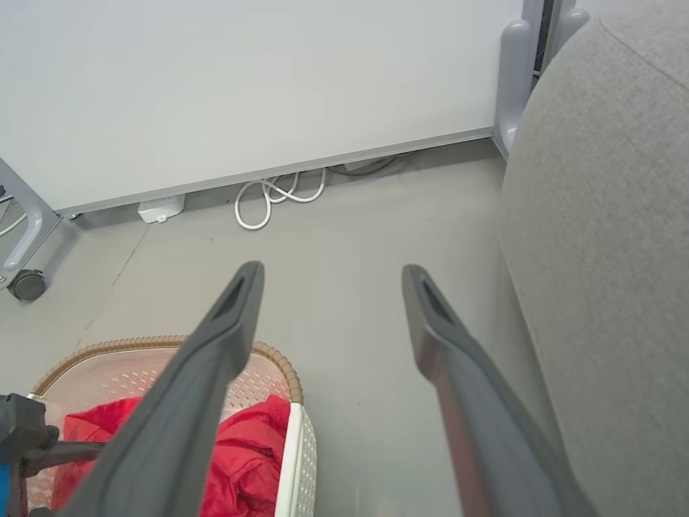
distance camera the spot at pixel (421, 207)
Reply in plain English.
In this image, the depth of the spot at pixel (421, 207) is roughly 62.9 centimetres.
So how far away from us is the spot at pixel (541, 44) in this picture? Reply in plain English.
The scene depth at the spot at pixel (541, 44) is 51.5 centimetres.
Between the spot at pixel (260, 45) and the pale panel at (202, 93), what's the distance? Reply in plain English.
The spot at pixel (260, 45) and the pale panel at (202, 93) sit about 12.8 centimetres from each other.
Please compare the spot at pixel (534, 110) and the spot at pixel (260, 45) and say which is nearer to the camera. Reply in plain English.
The nearer to the camera, of the spot at pixel (534, 110) and the spot at pixel (260, 45), is the spot at pixel (534, 110).
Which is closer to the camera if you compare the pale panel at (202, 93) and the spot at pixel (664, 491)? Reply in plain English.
Of the pale panel at (202, 93) and the spot at pixel (664, 491), nearest the camera position is the spot at pixel (664, 491).
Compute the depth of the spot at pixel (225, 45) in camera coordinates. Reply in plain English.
From the lens, the spot at pixel (225, 45) is about 50.4 centimetres away.
